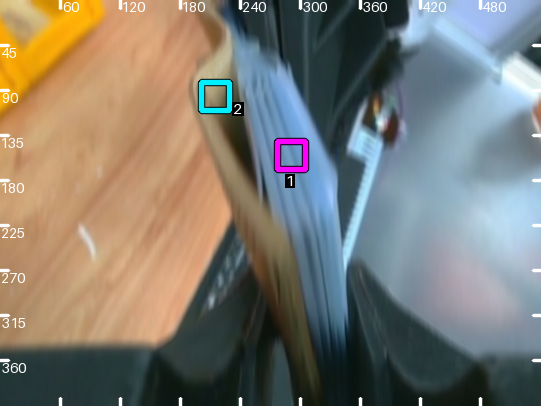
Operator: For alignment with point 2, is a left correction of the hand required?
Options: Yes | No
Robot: Yes
